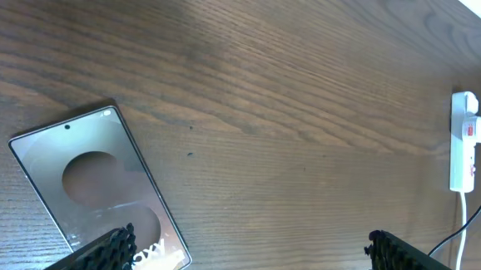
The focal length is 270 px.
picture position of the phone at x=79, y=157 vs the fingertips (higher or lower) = higher
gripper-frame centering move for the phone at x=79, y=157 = left by 14.1cm, down by 2.7cm
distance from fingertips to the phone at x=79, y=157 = 18.5cm
